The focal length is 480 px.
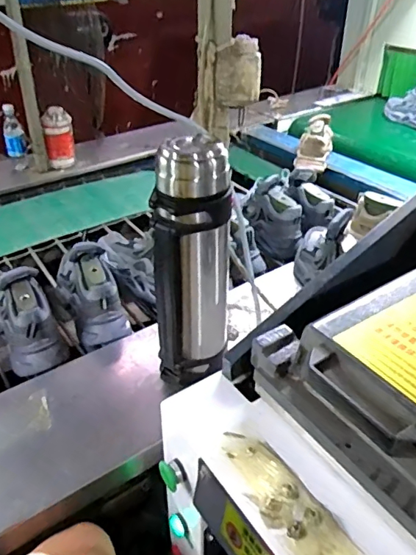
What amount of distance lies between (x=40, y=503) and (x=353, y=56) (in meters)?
2.22

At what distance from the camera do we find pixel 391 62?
210.8 cm

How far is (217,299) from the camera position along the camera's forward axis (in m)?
0.79

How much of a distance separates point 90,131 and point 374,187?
3.374ft

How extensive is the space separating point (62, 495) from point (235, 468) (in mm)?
291

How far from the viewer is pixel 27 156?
1586 mm

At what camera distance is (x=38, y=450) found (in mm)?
744

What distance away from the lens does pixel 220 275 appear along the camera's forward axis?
0.77m

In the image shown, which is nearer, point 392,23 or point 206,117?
point 206,117

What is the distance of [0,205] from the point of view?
147.8cm

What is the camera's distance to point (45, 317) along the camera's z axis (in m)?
0.87

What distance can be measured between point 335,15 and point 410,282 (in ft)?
7.61

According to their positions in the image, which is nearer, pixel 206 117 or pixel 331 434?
pixel 331 434

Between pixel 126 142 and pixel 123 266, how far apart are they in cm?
80.0

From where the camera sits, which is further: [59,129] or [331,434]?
[59,129]

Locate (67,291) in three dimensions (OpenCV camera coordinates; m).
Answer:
(-0.298, 0.029, 1.017)

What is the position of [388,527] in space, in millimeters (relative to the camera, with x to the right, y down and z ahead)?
(181, 251, 503)

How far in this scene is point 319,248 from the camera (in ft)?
3.40

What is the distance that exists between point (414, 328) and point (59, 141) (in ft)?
4.33

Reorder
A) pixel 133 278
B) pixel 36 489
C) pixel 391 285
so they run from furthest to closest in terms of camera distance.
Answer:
pixel 133 278 > pixel 36 489 > pixel 391 285

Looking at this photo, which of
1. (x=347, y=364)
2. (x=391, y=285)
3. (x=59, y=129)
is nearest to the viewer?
(x=347, y=364)

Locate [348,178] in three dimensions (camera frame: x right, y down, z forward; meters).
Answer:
(0.449, -0.318, 1.559)

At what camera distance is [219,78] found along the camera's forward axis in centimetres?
68.7
